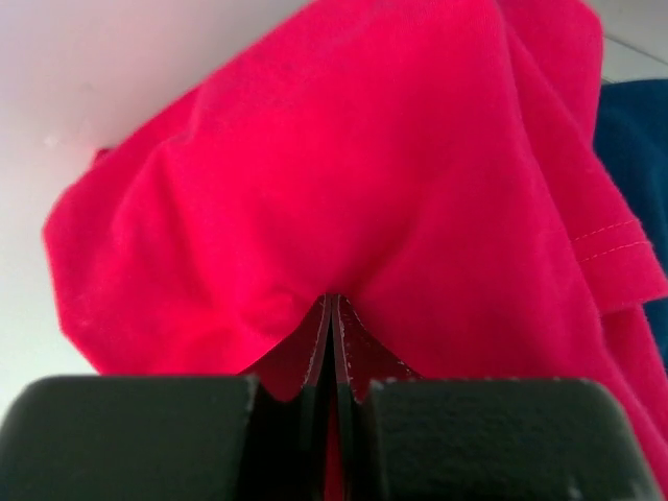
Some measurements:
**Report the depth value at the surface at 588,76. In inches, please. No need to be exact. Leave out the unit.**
6

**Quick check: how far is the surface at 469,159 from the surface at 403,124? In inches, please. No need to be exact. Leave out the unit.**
1

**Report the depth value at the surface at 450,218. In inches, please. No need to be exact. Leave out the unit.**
5

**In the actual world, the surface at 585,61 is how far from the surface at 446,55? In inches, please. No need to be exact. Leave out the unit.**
3

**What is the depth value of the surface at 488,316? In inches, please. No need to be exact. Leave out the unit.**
5

